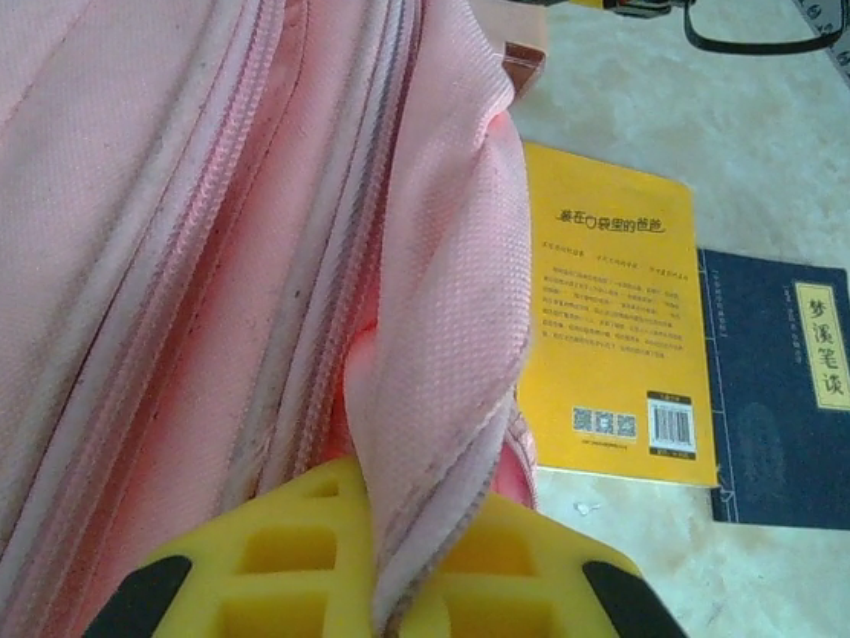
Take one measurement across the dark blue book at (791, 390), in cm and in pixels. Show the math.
Real size ~ 18.7 cm
Edges: (784, 263), (799, 525)
Size in pixels = sqrt((799 - 784)**2 + (525 - 263)**2) = 262 px
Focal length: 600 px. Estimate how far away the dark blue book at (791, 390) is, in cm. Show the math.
Depth = focal length * real size / size in pixels = 600 * 18.7 / 262 = 42.8 cm
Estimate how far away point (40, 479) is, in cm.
9.0
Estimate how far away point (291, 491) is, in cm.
8.0
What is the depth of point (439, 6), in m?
0.109
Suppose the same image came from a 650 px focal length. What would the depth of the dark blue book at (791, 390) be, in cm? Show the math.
Depth = focal length * real size / size in pixels = 650 * 18.7 / 262 = 46.4 cm
